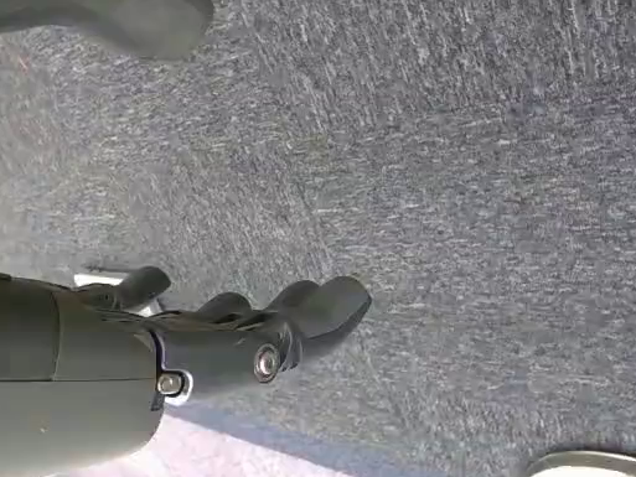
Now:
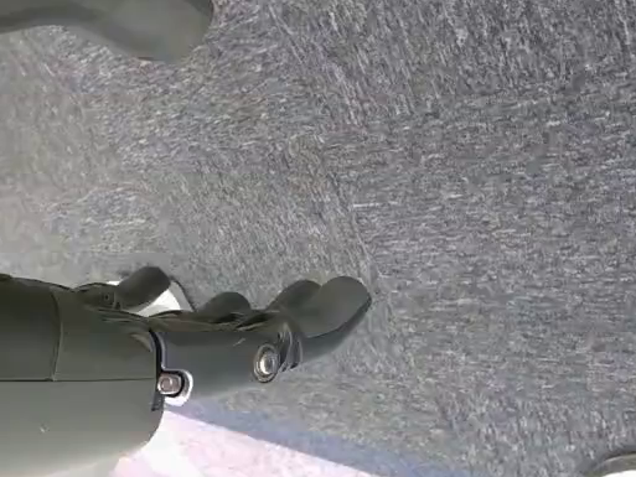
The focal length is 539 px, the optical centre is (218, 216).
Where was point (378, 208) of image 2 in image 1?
[341, 214]
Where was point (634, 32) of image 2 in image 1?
[577, 63]
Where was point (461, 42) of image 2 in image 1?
[423, 61]
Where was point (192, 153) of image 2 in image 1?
[163, 152]
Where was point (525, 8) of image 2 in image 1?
[481, 33]
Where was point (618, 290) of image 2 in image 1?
[557, 300]
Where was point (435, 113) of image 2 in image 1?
[397, 126]
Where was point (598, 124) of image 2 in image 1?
[544, 145]
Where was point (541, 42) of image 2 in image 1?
[495, 66]
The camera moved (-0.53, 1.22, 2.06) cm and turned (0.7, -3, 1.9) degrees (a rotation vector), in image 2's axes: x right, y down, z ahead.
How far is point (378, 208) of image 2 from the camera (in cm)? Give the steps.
Match in image 1: (341, 214)
Lens distortion: small
With the camera's turn undone = (341, 214) rotated by (-0.7, 3, -1.9) degrees = (371, 216)
Parallax in y = 216 − 208 = 8 px, too small to triangulate
Estimated depth ≈ 81.9 cm
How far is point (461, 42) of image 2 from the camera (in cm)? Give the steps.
Match in image 1: (423, 61)
Lens distortion: small
With the camera's turn undone = (423, 61) rotated by (-0.7, 3, -1.9) degrees = (450, 58)
Parallax in y = 58 − 42 = 16 px
Pixels from centre = 58 − 216 = -158 px
Depth = (focal length × move down − pixels from centre × move ahead) ÷ parallax = (539 × 1.22 − (-158) × 2.06) ÷ 16 = (657.58 − (-325.48)) ÷ 16 = 983.06 ÷ 16 = 61.4 cm
